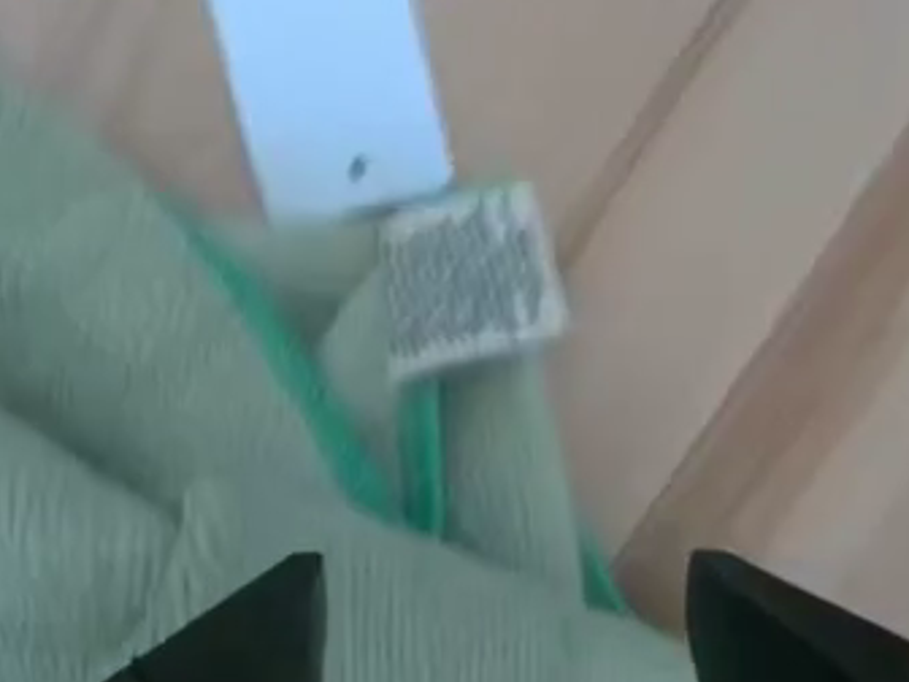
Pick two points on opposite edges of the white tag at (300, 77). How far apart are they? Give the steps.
True size ~ 3.5 cm
Opposite edges: (232, 93), (422, 49)
Size in pixels = sqrt((422 - 232)**2 + (93 - 49)**2) = 195 px
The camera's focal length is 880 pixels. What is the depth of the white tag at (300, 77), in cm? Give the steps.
Distance from the camera = focal length * true size / size in pixels = 880 * 3.5 / 195 = 15.8 cm
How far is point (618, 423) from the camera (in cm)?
17.7
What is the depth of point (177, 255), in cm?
15.1
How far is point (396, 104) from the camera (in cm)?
16.0
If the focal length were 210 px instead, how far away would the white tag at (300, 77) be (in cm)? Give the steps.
Distance from the camera = focal length * true size / size in pixels = 210 * 3.5 / 195 = 3.8 cm
